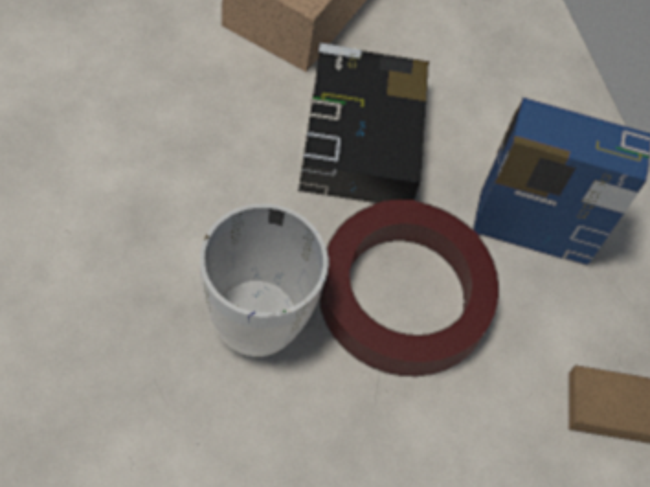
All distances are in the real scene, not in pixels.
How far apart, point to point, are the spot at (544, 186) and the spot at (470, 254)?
6 cm
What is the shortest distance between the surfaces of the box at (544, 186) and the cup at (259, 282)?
12 cm
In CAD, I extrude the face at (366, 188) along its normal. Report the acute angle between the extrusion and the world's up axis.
90 degrees
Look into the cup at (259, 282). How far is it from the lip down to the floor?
7 cm
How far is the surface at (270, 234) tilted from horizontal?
85 degrees
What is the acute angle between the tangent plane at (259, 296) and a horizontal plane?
0 degrees
